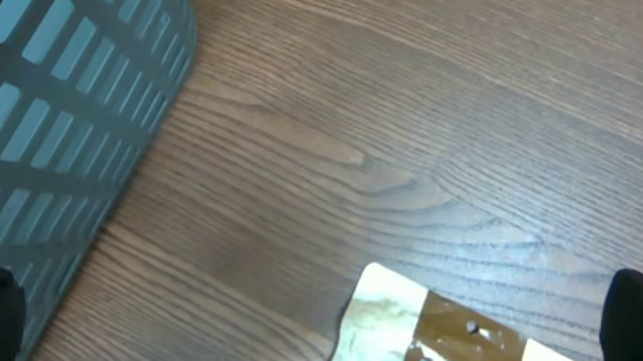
[request] How should the TCP move vertically in its camera image, up or down, to point straight at the snack bag seen at (413, 334)?
(A) up
(B) down
[reply] B
[request] Exercise: find the lateral displacement from the fingertips to the snack bag seen at (413, 334).
(A) 6.9 cm left
(B) 6.9 cm right
[reply] B
[request] If the end effector travels 30 cm straight along where it's pointed, does it stop short of the snack bag seen at (413, 334)?
(A) No
(B) Yes
[reply] A
